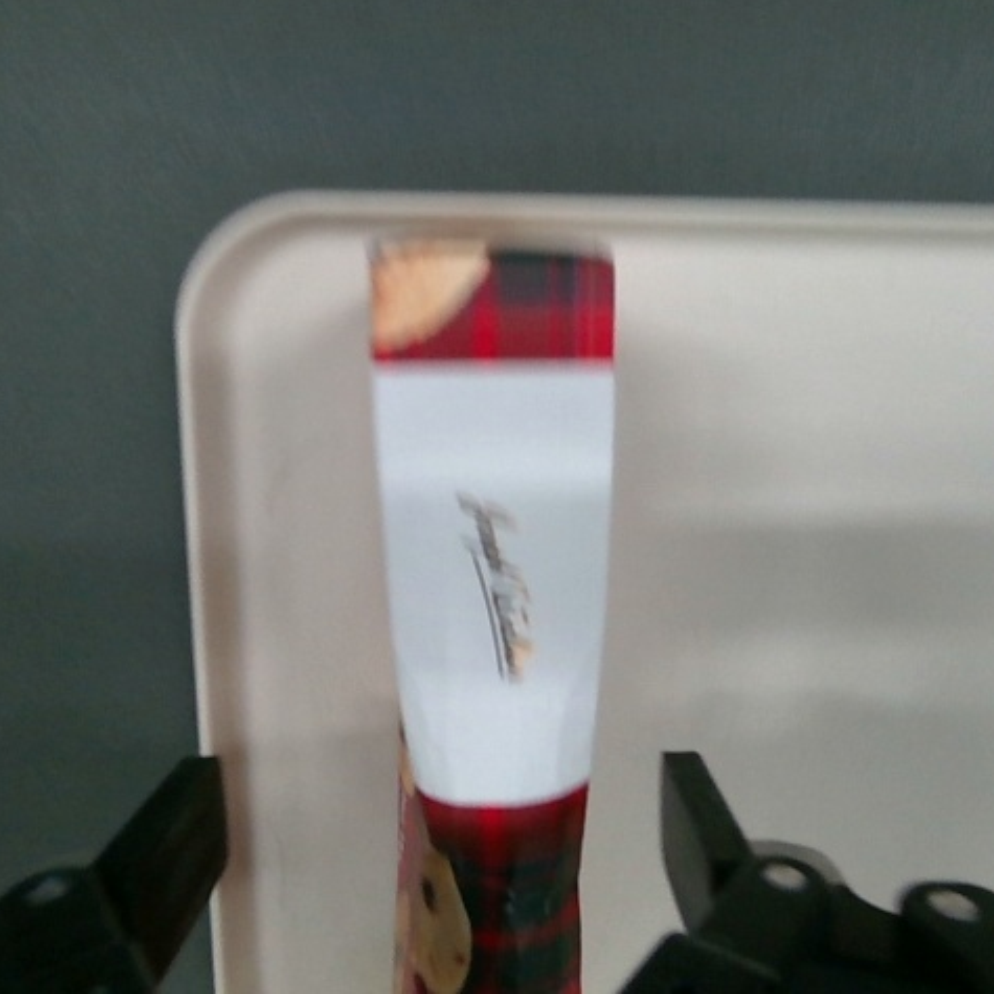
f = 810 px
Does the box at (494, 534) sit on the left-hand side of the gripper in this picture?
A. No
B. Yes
A.
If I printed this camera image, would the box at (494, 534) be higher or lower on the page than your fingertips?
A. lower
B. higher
B.
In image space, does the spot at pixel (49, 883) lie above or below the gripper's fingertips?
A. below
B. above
A.
